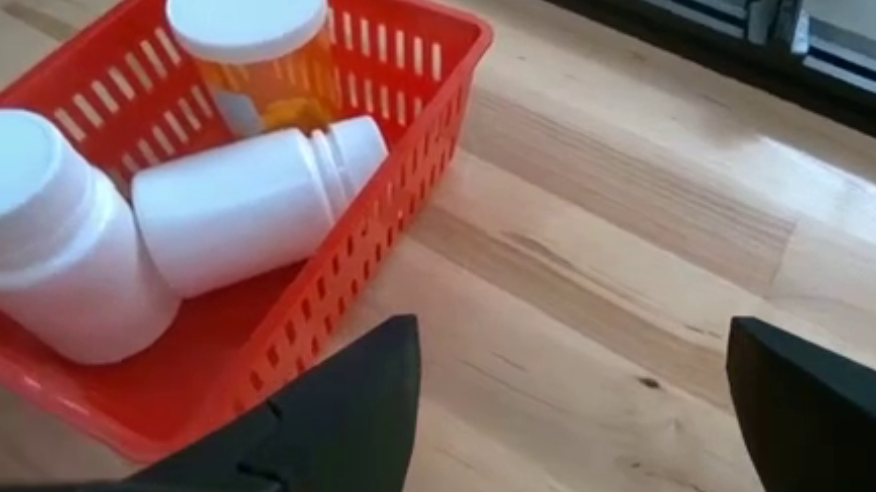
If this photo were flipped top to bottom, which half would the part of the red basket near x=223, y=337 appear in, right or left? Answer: Left
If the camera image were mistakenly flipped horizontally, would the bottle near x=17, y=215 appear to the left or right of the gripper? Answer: Right
